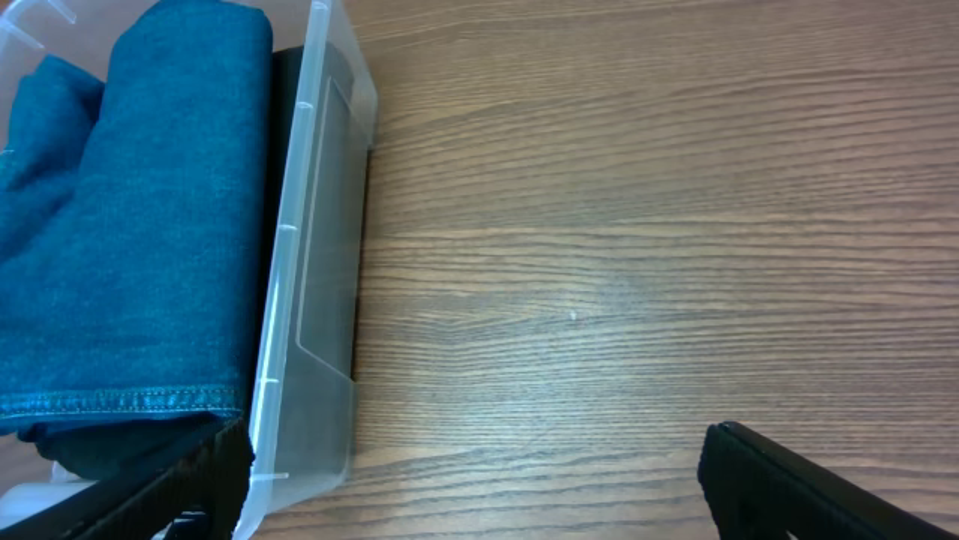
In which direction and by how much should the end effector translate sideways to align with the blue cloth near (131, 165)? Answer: 209 mm left
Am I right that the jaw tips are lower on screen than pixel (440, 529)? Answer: no
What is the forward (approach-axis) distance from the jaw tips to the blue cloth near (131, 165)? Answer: approx. 217 mm
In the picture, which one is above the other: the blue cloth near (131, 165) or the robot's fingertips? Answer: the blue cloth near (131, 165)
